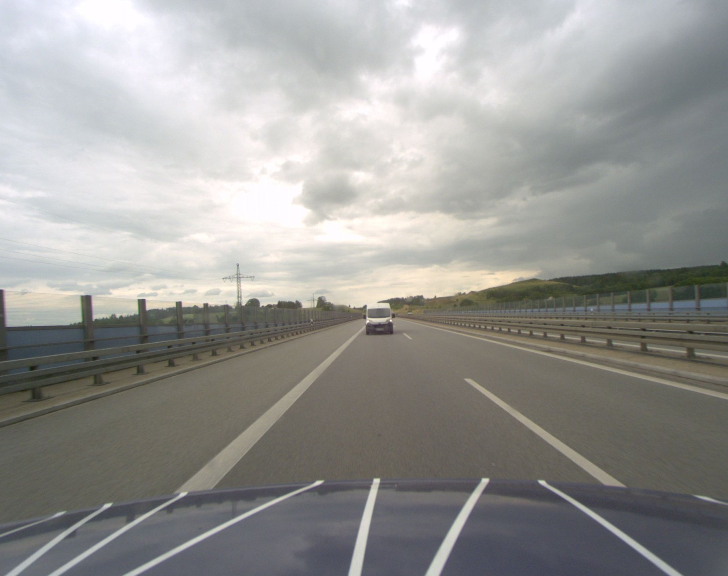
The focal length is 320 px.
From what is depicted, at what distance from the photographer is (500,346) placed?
1362 centimetres

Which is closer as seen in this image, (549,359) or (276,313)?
(549,359)

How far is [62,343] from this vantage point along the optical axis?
8.18 m

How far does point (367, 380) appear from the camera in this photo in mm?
7922

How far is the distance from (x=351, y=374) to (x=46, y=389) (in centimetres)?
627

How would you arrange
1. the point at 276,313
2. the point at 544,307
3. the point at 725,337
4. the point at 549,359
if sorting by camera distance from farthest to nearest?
the point at 544,307, the point at 276,313, the point at 549,359, the point at 725,337

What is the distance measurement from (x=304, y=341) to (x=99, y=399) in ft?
46.4

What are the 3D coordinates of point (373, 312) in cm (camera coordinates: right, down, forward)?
(82, 197, 2570)

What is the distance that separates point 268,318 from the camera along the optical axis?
22.7 metres

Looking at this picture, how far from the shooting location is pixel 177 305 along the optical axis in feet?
41.9

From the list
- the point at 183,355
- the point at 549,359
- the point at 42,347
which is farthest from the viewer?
the point at 183,355

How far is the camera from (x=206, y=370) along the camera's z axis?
34.6 ft

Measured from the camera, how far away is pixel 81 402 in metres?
6.54

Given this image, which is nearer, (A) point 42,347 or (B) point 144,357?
(A) point 42,347

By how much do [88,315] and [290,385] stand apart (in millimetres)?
5888

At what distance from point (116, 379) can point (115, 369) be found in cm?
143

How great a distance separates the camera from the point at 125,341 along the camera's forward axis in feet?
33.2

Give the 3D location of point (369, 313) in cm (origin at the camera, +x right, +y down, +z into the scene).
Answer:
(50, 214, 2582)

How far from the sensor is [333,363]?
11.0 metres

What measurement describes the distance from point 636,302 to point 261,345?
30798 millimetres

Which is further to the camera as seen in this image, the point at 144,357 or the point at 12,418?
the point at 144,357

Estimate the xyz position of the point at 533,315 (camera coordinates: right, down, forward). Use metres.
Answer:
(22.85, 3.69, 42.21)

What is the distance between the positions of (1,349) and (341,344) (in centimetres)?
1248
